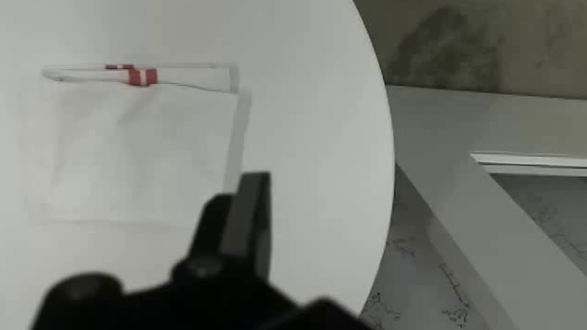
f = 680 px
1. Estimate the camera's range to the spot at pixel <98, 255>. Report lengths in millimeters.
~705 mm
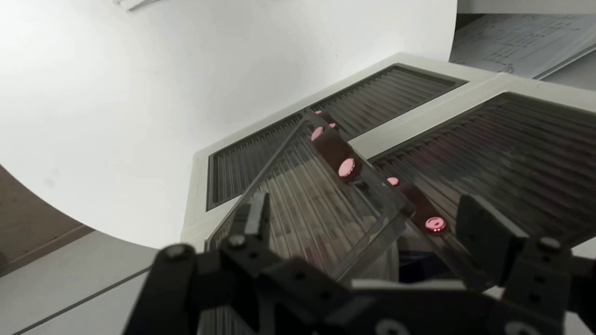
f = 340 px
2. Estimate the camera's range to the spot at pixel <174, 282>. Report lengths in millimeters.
~94 mm
